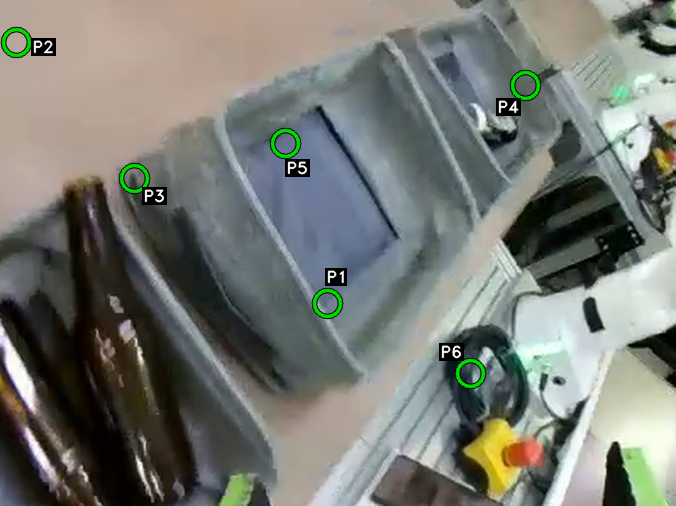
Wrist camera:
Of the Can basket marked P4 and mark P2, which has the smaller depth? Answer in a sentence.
Mark P2 is nearer.
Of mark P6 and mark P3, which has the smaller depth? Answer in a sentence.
It looks like mark P3 is nearer.
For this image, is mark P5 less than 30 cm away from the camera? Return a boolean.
False
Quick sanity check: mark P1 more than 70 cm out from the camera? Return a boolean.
False
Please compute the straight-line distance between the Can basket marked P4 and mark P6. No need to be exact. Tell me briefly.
Straight line: 45 cm.
